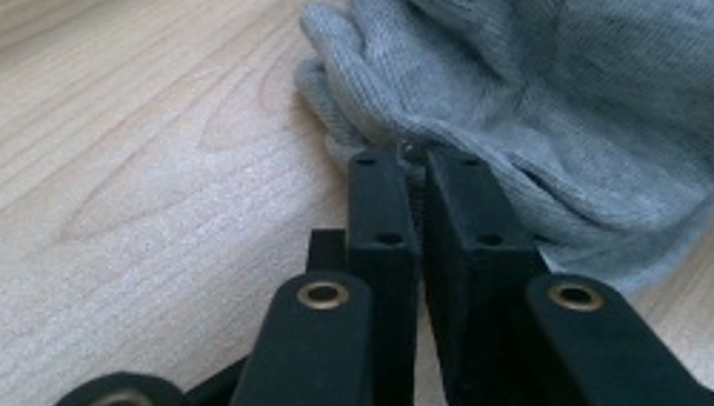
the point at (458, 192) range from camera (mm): 76
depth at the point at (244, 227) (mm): 117
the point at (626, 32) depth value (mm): 86
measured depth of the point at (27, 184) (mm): 115
